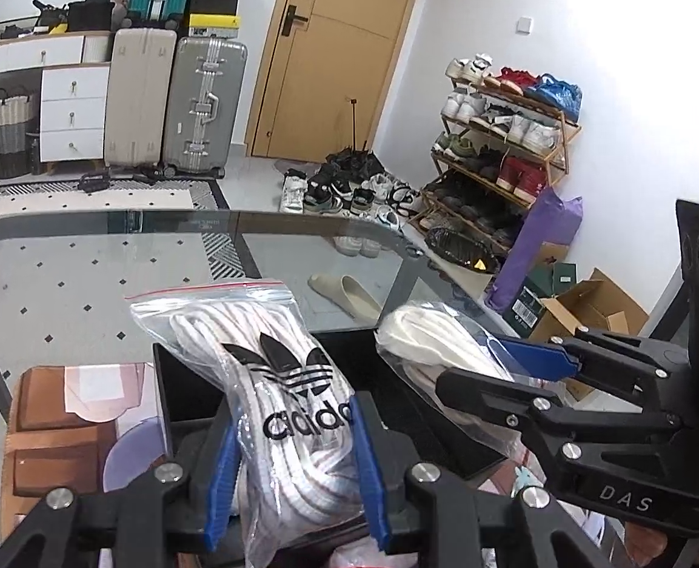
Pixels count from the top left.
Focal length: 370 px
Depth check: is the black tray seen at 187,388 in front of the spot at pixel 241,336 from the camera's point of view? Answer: No
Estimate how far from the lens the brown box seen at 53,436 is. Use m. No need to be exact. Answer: 0.16 m
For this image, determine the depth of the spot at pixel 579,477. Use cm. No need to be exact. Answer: 9 cm
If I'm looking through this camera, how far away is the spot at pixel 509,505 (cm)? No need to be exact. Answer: 7 cm
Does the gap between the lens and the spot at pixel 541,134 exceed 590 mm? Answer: Yes
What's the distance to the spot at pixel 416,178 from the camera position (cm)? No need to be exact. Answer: 236 cm
